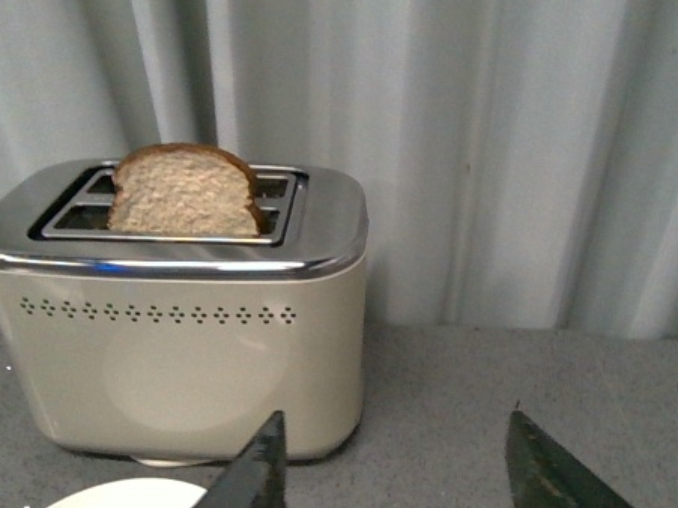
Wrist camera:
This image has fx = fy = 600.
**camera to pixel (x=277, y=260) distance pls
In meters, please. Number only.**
0.351

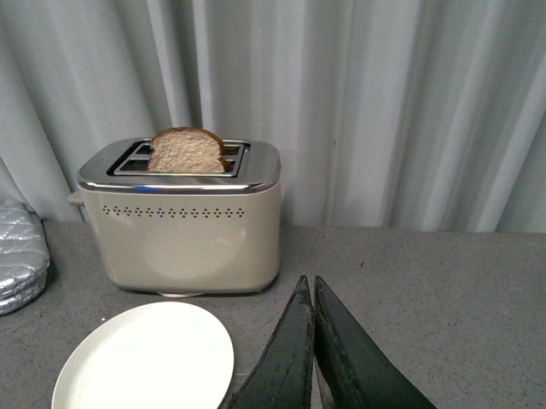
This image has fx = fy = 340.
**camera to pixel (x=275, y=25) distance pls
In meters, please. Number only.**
0.507

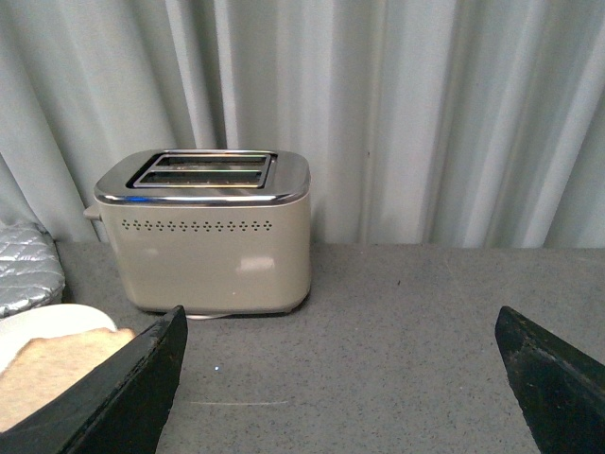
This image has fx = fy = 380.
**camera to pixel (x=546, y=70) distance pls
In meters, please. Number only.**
0.538

